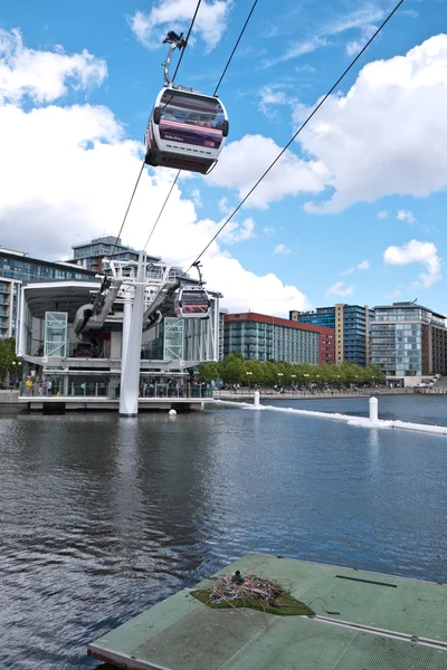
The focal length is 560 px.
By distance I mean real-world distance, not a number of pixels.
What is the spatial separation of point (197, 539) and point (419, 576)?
4376mm

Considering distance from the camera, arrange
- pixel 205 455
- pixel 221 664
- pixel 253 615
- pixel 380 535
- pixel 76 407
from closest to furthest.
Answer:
1. pixel 221 664
2. pixel 253 615
3. pixel 380 535
4. pixel 205 455
5. pixel 76 407

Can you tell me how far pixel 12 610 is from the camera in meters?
8.27

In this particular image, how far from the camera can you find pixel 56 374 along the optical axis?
56.3 metres

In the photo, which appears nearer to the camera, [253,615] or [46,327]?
[253,615]

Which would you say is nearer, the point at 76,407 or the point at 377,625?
the point at 377,625

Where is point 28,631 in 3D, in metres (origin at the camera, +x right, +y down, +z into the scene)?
(-2.64, 4.02, 7.64)

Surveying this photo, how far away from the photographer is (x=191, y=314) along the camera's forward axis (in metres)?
42.4

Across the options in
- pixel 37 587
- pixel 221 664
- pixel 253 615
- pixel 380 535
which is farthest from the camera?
pixel 380 535

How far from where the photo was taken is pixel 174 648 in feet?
20.9

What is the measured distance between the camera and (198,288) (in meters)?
42.7

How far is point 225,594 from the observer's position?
25.3 feet

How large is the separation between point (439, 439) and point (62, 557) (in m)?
27.0

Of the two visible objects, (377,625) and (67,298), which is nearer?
(377,625)

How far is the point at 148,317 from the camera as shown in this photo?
190ft

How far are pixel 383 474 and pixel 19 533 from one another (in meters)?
13.0

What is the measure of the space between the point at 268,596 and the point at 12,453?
62.6 ft

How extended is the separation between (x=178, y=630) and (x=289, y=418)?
45691 mm

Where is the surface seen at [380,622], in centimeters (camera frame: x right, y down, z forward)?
(191, 350, 687)

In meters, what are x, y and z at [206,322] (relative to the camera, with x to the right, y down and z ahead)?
(-1.83, -1.36, 59.69)

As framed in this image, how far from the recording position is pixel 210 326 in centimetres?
5634

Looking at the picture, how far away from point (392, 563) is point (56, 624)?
5850mm

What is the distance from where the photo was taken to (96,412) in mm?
52250
